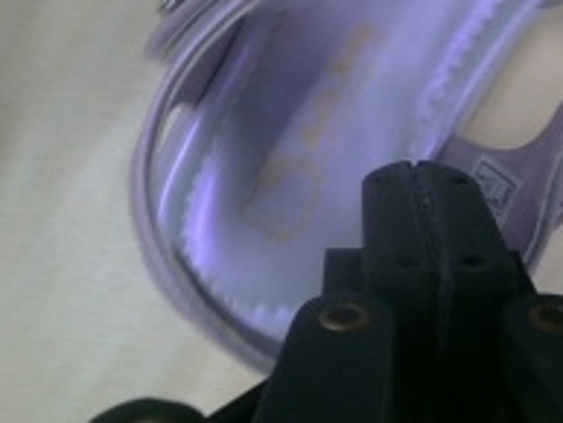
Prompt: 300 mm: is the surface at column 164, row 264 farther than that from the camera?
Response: No

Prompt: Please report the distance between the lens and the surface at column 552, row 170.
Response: 122 mm

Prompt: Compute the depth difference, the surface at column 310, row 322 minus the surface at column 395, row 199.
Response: -23 mm

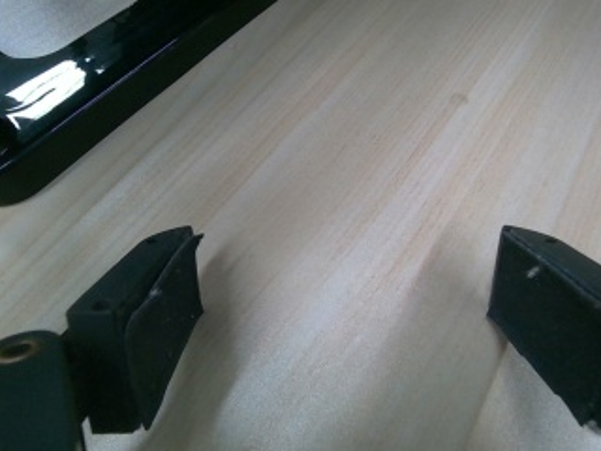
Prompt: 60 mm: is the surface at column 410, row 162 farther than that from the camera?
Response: Yes

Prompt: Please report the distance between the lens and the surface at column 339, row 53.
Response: 151 mm

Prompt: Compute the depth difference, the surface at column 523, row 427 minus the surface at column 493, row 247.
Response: -22 mm

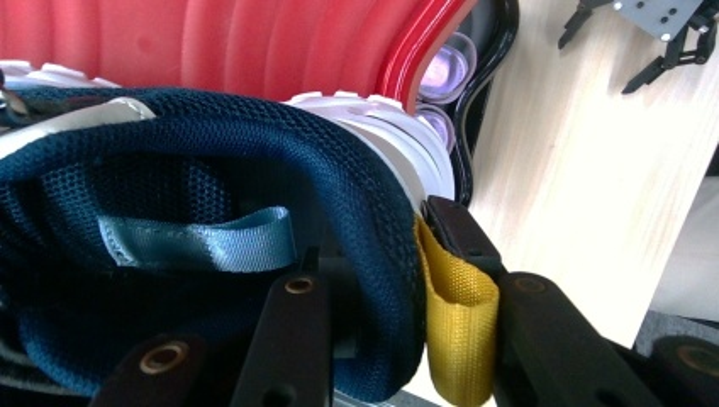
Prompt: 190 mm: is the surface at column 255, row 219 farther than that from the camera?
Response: No

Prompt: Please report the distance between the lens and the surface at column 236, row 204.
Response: 107 mm

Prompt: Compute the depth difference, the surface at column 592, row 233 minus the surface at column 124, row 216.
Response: 343 mm

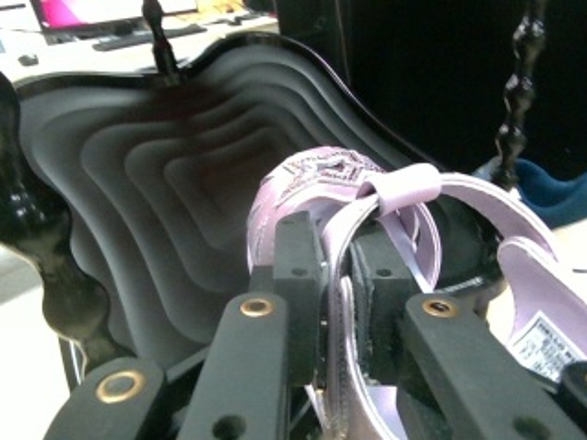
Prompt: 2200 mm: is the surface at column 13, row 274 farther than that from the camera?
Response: No

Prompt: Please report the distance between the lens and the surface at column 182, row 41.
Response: 1297 mm

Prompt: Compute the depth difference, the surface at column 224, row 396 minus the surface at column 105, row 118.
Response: -224 mm

